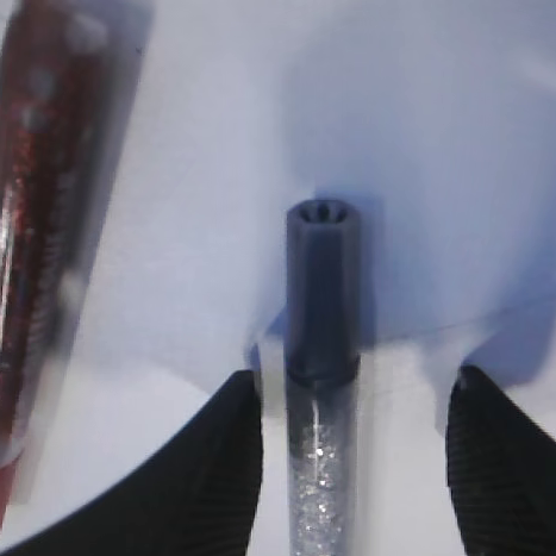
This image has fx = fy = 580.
Seen from the wrist camera, the grey glue tube is offset from the fingertips by 0.5 cm to the left.
Pointing the TCP at the grey glue tube means moving it in the image up.
The grey glue tube is at a depth of 10.1 cm.
